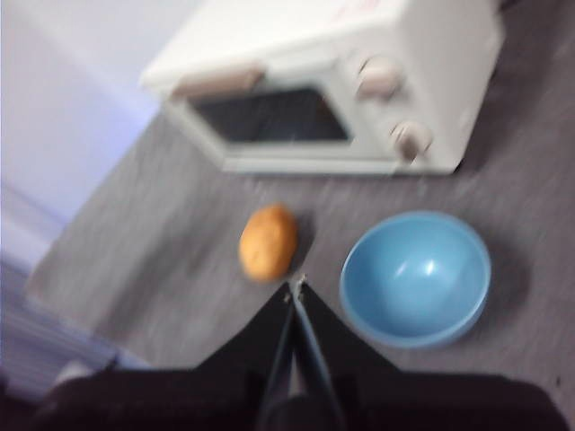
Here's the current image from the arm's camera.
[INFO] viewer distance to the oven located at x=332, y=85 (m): 0.377
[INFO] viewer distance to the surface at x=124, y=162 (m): 0.918
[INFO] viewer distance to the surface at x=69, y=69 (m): 1.092
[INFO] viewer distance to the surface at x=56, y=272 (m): 0.766
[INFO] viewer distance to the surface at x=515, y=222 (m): 0.374
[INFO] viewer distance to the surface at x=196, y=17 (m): 0.550
